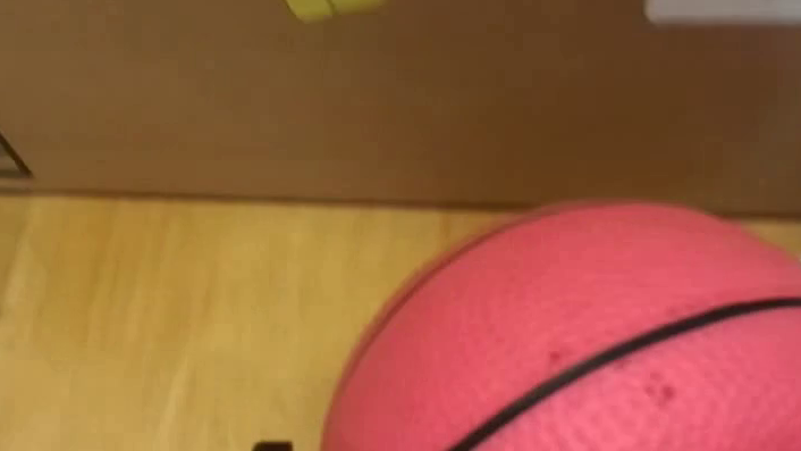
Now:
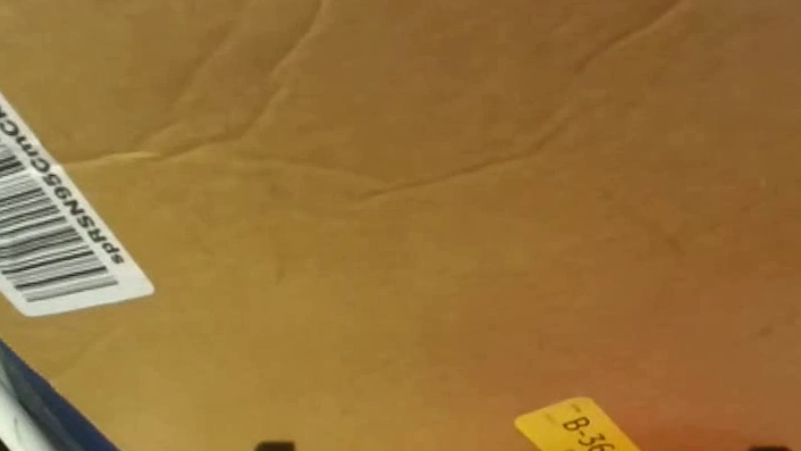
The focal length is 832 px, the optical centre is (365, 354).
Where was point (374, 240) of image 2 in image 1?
out of view
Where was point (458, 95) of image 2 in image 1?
out of view
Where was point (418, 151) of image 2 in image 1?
out of view
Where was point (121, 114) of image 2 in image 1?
out of view
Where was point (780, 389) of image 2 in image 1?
out of view
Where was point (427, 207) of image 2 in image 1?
out of view
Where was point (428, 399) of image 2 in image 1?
out of view
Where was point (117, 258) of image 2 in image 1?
out of view
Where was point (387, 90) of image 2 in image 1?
out of view
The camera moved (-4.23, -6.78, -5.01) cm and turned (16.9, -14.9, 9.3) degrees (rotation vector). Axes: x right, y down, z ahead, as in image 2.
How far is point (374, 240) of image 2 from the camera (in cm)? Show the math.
Same point in image 1: out of view, so can't triangulate
Depth ≈ 20.6 cm
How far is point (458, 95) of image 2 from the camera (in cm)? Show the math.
Same point in image 1: out of view, so can't triangulate
Depth ≈ 17.3 cm
